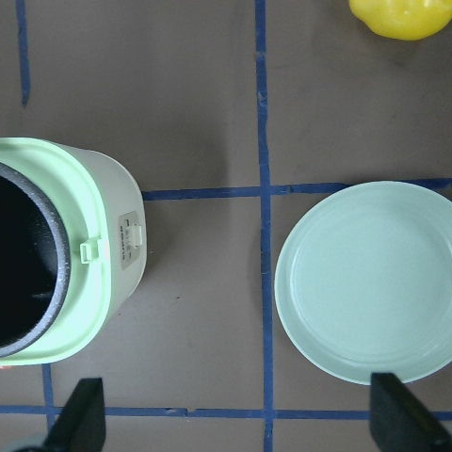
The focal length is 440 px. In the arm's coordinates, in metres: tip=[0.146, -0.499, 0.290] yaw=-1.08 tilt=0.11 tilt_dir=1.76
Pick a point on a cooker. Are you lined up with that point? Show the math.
Cooker: at (2, 253)
Going straight down, the gripper lands at: (245, 265)
Gap right in the image ≈ -0.228 m
Gap up in the image ≈ 0.021 m
Image right, in the arm's axes = (cos(yaw), sin(yaw)) = (cos(-1.08), sin(-1.08)) = (0.471, -0.882)
Image up, in the arm's axes = (-sin(yaw), cos(yaw)) = (0.882, 0.471)
Move = gap right × image right + gap up × image up = -0.228 × (0.471, -0.882) + 0.021 × (0.882, 0.471) = (-0.089, 0.211) m
Goal = tip + move = (0.146, -0.499) + (-0.089, 0.211) = (0.057, -0.288) m
Length of the move = √((-0.089)² + 0.211²) = 0.229 m
Lined up (within 0.02 m)? 0.229 ≥ 0.02, so no
